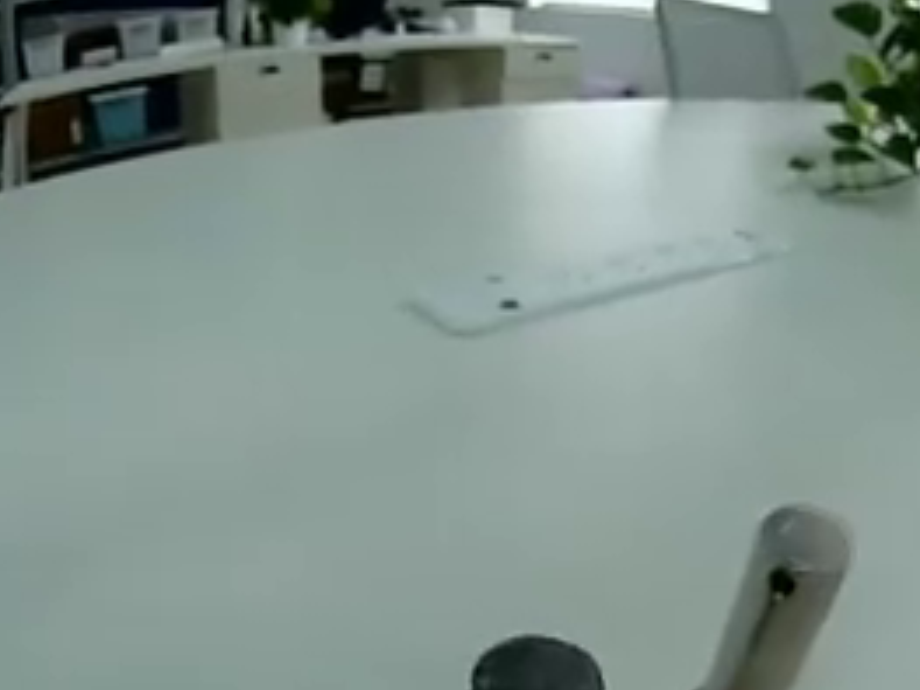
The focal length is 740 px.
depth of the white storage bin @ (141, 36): 3.767 m
